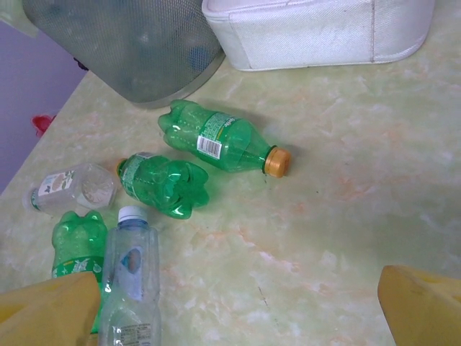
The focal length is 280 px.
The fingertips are 0.181 m off the table.
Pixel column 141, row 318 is 0.034 m above the table.
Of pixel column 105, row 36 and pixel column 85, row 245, pixel column 85, row 245 is lower.
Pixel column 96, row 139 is 0.000 m above the table.
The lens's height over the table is 0.272 m.
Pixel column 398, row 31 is 0.041 m above the table.
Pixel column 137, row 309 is 0.034 m above the table.
